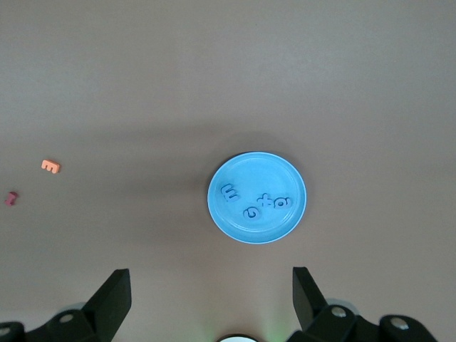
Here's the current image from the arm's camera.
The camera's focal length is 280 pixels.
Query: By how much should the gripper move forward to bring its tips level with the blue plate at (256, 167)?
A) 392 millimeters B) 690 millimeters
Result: A
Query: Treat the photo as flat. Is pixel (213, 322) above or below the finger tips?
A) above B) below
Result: B
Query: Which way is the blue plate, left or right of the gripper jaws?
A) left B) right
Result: B
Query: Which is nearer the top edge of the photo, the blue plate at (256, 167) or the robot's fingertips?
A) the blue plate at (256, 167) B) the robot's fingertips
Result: A
